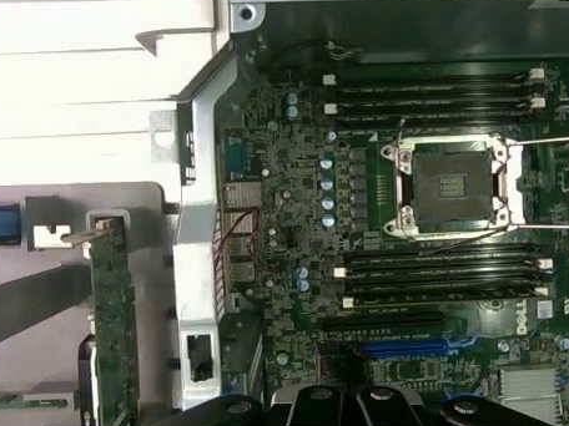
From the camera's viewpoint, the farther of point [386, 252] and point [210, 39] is point [386, 252].
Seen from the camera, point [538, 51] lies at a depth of 33.1 cm.
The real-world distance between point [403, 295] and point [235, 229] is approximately 13.0 cm.
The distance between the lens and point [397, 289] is 35.4 cm.
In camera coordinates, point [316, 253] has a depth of 35.7 cm.
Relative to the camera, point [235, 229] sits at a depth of 32.9 cm.
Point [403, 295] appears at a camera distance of 35.1 cm.
